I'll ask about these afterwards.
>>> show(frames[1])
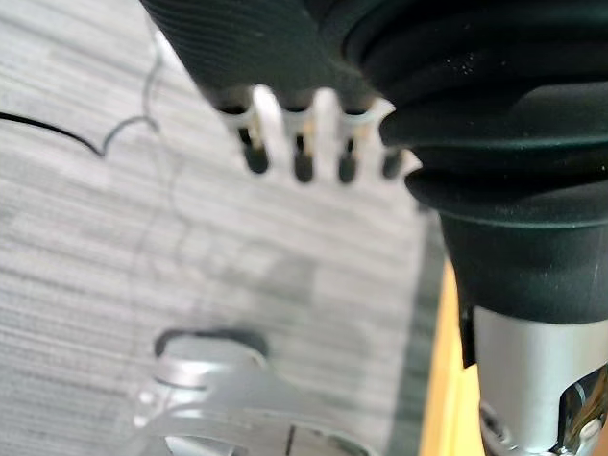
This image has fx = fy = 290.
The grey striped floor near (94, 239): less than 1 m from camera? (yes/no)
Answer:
yes
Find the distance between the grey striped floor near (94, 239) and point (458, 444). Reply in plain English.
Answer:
Taking depth into account, the grey striped floor near (94, 239) and point (458, 444) are 0.686 m apart.
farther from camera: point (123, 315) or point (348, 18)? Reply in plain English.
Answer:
Ranking point (123, 315) and point (348, 18) by depth, the farther comes out as point (123, 315).
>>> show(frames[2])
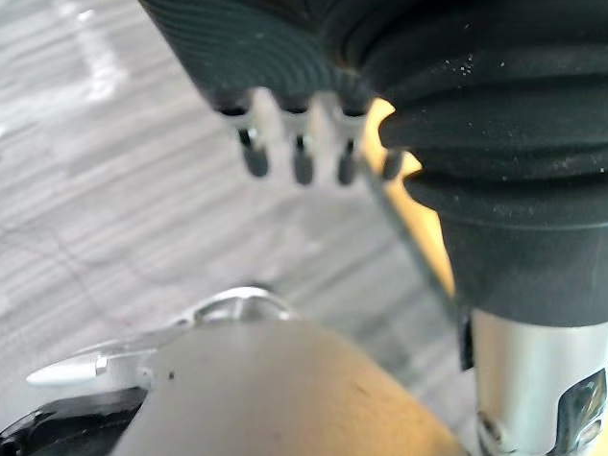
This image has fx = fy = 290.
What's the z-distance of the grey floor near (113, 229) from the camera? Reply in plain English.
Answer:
The camera sees the grey floor near (113, 229) at a depth of 0.563 m.
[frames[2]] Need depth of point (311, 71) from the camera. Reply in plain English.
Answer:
The range from the camera to point (311, 71) is 0.089 m.
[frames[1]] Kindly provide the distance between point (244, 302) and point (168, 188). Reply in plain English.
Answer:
The actual distance between point (244, 302) and point (168, 188) is close to 0.279 m.
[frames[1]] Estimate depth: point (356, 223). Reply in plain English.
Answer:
From where the picture was taken, point (356, 223) is about 0.696 m away.
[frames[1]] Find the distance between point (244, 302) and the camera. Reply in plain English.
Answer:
Point (244, 302) is at a depth of 0.583 m.
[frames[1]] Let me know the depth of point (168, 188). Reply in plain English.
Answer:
The camera sees point (168, 188) at a depth of 0.604 m.
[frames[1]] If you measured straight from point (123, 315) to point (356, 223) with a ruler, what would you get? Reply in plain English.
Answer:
Measured point to point, point (123, 315) and point (356, 223) are 0.511 m apart.
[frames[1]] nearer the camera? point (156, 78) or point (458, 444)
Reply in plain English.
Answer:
Checking point (156, 78) against point (458, 444), the one with less depth is point (458, 444).
